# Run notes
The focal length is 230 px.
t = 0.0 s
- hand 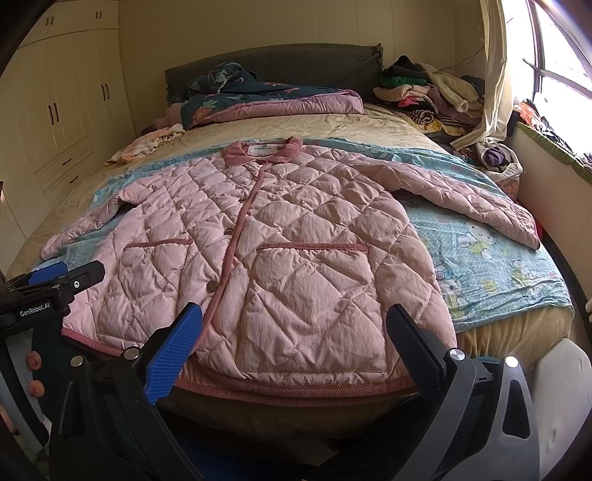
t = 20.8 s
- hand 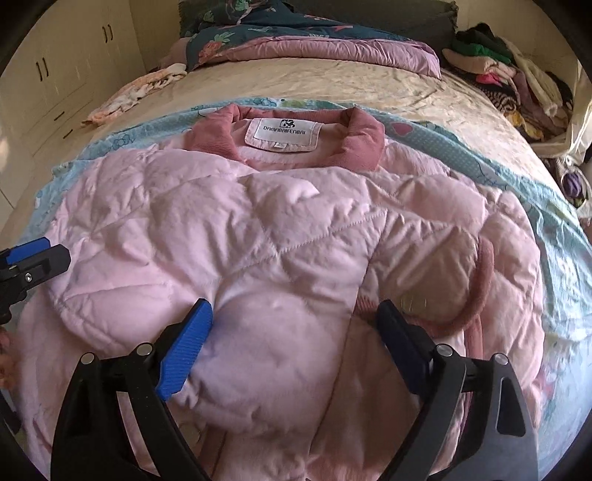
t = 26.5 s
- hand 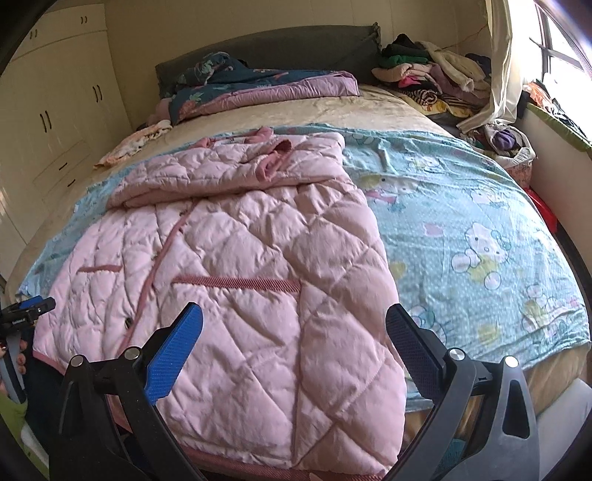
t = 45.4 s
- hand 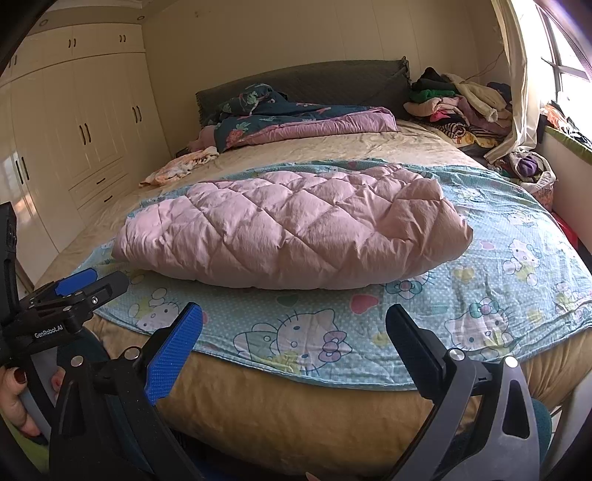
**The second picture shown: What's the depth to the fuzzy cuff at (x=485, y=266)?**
I'd say 8.8 cm.

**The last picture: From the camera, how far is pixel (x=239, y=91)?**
Close to 183.2 cm.

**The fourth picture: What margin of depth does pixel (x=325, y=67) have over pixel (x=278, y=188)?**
Around 128.9 cm deeper.

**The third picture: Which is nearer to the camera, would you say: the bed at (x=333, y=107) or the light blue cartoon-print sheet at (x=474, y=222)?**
Looks like the light blue cartoon-print sheet.

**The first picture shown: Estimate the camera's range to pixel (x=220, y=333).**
Its depth is about 20.5 cm.

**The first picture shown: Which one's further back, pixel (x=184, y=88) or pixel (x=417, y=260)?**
Pixel (x=184, y=88) sits farther back.

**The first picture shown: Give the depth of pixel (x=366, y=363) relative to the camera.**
About 18.2 cm.

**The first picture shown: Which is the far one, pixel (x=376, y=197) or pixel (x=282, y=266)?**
Farther: pixel (x=376, y=197)

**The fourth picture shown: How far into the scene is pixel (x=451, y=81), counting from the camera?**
That's 117.4 cm.

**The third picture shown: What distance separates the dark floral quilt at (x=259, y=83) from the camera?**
I'd say 112.5 cm.

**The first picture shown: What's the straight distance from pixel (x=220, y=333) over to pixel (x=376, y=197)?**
I get 31.5 cm.

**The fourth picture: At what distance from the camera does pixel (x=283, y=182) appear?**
41.4 cm.

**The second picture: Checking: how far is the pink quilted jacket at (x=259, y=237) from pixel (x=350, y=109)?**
Approximately 24.1 cm.

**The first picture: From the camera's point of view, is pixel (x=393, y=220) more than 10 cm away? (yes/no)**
Yes.

